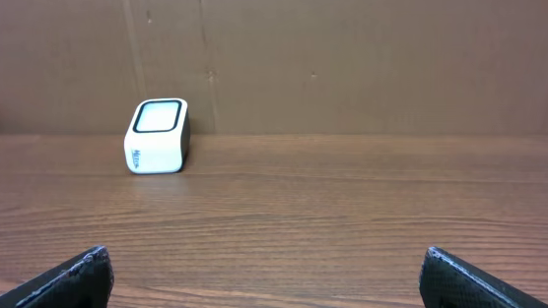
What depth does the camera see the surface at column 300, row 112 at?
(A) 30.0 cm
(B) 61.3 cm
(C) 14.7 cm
B
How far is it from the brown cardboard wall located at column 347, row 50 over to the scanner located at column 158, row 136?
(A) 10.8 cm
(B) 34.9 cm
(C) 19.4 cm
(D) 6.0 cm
B
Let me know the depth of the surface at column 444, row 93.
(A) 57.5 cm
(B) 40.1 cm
A
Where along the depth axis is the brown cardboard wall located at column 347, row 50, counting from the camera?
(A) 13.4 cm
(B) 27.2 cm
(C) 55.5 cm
C
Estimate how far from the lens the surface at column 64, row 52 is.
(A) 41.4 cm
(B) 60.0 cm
B
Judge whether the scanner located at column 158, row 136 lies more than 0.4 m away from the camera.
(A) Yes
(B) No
A
